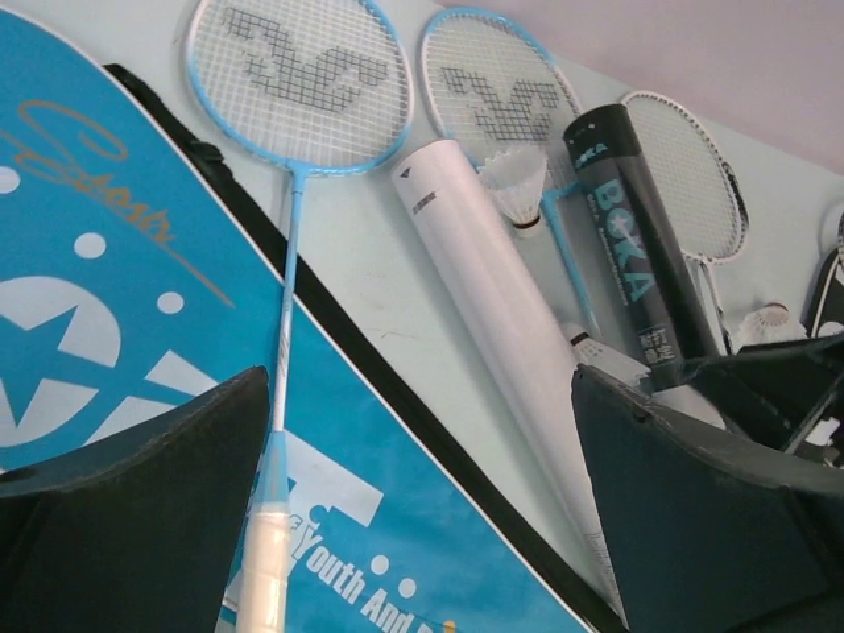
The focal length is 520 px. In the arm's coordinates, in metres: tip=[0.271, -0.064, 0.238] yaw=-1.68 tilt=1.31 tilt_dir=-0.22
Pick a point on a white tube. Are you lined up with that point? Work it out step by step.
White tube: pixel (529, 356)
Where the gripper would land, going straight down: (301, 471)
Offset right in the picture ≈ 0.157 m
Offset up in the picture ≈ 0.085 m
Picture right, in the arm's axes = (cos(yaw), sin(yaw)) = (cos(-1.68), sin(-1.68)) = (-0.109, -0.994)
Picture up, in the arm's axes = (-sin(yaw), cos(yaw)) = (0.994, -0.109)
Move = offset right × picture right + offset up × picture up = 0.157 × (-0.109, -0.994) + 0.085 × (0.994, -0.109) = (0.067, -0.165) m
Goal = tip + move = (0.271, -0.064) + (0.067, -0.165) = (0.338, -0.229) m
Distance to move = √(0.067² + (-0.165)²) = 0.178 m
Lined up (within 0.02 m)? 0.178 ≥ 0.02, so no
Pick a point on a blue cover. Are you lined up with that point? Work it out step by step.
Blue cover: pixel (139, 297)
Where the gripper would land, going straight down: (301, 471)
Offset right in the picture ≈ -0.114 m
Offset up in the picture ≈ 0.104 m
Picture right, in the arm's axes = (cos(yaw), sin(yaw)) = (cos(-1.68), sin(-1.68)) = (-0.109, -0.994)
Picture up, in the arm's axes = (-sin(yaw), cos(yaw)) = (0.994, -0.109)
Move = offset right × picture right + offset up × picture up = -0.114 × (-0.109, -0.994) + 0.104 × (0.994, -0.109) = (0.116, 0.102) m
Goal = tip + move = (0.271, -0.064) + (0.116, 0.102) = (0.387, 0.038) m
Distance to move = √(0.116² + 0.102²) = 0.154 m
Lined up (within 0.02 m)? 0.154 ≥ 0.02, so no
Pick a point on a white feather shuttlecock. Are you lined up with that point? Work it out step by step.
White feather shuttlecock: pixel (514, 172)
Where the gripper would land, going straight down: (301, 471)
Offset right in the picture ≈ 0.155 m
Offset up in the picture ≈ 0.253 m
Picture right, in the arm's axes = (cos(yaw), sin(yaw)) = (cos(-1.68), sin(-1.68)) = (-0.109, -0.994)
Picture up, in the arm's axes = (-sin(yaw), cos(yaw)) = (0.994, -0.109)
Move = offset right × picture right + offset up × picture up = 0.155 × (-0.109, -0.994) + 0.253 × (0.994, -0.109) = (0.235, -0.182) m
Goal = tip + move = (0.271, -0.064) + (0.235, -0.182) = (0.506, -0.246) m
Distance to move = √(0.235² + (-0.182)²) = 0.297 m
Lined up (within 0.02 m)? 0.297 ≥ 0.02, so no
